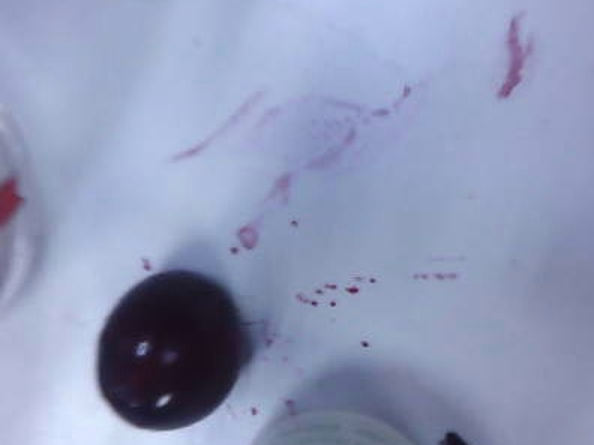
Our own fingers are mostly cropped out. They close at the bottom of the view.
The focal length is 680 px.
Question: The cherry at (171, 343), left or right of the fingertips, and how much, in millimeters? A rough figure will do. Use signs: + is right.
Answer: -10

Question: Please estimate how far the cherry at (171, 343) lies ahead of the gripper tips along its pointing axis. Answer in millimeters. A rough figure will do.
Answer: 27

